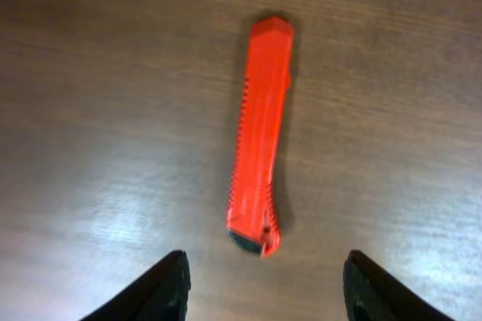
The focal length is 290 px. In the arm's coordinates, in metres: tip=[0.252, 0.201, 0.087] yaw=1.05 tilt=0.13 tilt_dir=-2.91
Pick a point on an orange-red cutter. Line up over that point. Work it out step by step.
Orange-red cutter: at (261, 134)
Where the gripper would land: (282, 159)
Error right in the image ≈ -0.012 m
Error up in the image ≈ 0.019 m
Image right, in the arm's axes = (cos(yaw), sin(yaw)) = (cos(1.05), sin(1.05)) = (0.498, 0.867)
Image up, in the arm's axes = (-sin(yaw), cos(yaw)) = (-0.867, 0.498)
Move = error right * image right + error up * image up = -0.012 * (0.498, 0.867) + 0.019 * (-0.867, 0.498) = (-0.022, -0.001) m
Goal = tip + move = (0.252, 0.201) + (-0.022, -0.001) = (0.230, 0.200) m
Distance to move = sqrt((-0.022)^2 + (-0.001)^2) = 0.022 m
Lined up before moving (within 0.02 m)? 0.022 >= 0.02, so no
